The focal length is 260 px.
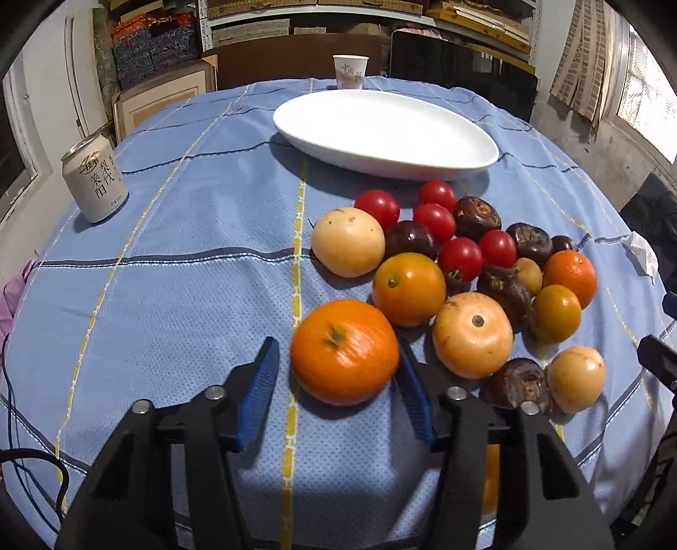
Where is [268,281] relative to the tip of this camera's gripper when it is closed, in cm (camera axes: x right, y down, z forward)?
(-3.9, -3.3, 2.1)

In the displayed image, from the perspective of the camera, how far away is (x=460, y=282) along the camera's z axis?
139 millimetres

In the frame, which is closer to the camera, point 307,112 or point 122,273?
point 122,273

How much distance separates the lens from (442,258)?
14.4 cm

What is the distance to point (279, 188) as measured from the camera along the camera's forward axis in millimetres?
209

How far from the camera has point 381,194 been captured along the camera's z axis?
16.7 centimetres

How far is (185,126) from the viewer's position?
340 millimetres

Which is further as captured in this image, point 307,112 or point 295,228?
point 307,112

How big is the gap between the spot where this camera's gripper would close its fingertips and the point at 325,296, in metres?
0.030

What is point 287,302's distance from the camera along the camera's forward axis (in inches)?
5.66

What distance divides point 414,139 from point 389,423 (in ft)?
0.984

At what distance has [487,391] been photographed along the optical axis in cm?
10.4

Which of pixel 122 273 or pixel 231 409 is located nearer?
pixel 231 409

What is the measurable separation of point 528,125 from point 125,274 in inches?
29.33

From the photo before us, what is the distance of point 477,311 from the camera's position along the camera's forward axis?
11.0 centimetres

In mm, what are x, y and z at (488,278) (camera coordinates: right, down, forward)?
(84, -1, 124)

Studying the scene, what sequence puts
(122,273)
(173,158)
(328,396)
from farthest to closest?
(173,158) → (122,273) → (328,396)

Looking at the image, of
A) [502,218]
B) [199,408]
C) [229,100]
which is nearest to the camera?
[199,408]

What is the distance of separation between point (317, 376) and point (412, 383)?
0.035 meters

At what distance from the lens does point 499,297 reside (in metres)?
0.116

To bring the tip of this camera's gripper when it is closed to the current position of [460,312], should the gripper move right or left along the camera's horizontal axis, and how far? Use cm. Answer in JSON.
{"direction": "right", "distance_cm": 6.0}

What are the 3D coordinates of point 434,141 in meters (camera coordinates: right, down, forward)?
(0.125, -0.172, 0.276)

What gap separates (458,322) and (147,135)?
1.765ft

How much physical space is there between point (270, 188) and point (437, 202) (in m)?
0.136

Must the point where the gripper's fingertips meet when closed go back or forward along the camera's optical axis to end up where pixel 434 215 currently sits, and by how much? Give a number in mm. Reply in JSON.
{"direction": "forward", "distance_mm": 29}

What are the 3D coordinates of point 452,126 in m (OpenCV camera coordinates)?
(0.162, -0.210, 0.286)

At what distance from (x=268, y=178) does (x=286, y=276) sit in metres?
0.115
